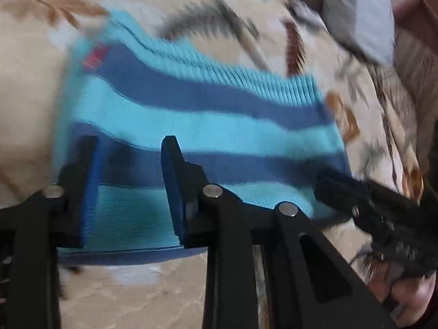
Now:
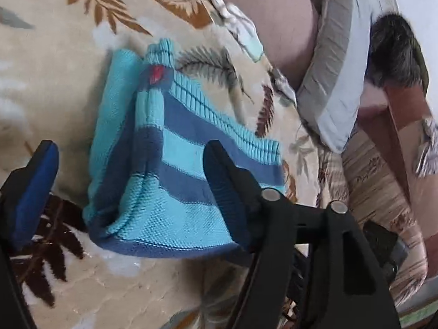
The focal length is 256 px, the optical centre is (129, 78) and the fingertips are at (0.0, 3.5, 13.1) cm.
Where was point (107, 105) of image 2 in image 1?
[67, 104]
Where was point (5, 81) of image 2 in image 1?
out of view
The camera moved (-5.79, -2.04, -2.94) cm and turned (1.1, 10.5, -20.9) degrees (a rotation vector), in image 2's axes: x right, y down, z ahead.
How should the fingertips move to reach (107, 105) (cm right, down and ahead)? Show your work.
Same point in image 1: (67, 104)
Lens distortion: small
Corrected for the turn = (67, 104) rotated by (-1.1, -10.5, 20.9) degrees = (9, 76)
Disparity in x = 9 - 107 = -98 px
Pixels from centre = 9 - 129 = -120 px
Depth = (focal length * move right - pixels from centre * move ahead) / disparity = (256 * (-5.79) - (-120) * (-2.94)) / (-98) = (-1482.24 - 352.8) / (-98) = -1835.04 / (-98) = 18.7 cm
Right of the camera = (x - centre x) * depth / focal length = (107 - 129) * 18.7 / 256 = -1.6 cm
Down from the camera = (y - centre y) * depth / focal length = (105 - 78) * 18.7 / 256 = 2.0 cm
Offset = (right, down, depth) - fingertips = (-1.6, 2.0, 18.7) - (0.0, 3.5, 13.1) = (-1.6, -1.5, 5.6) cm
Between the fingers? no
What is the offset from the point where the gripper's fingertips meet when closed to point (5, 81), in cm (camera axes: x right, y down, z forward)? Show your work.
Same point in image 1: out of view, so can't triangulate
Depth: about 15.4 cm
Right of the camera: about -8.1 cm
Down from the camera: about 0.2 cm
Offset = (right, down, depth) - fingertips = (-8.1, 0.2, 15.4) - (0.0, 3.5, 13.1) = (-8.1, -3.3, 2.3) cm
Between the fingers? no
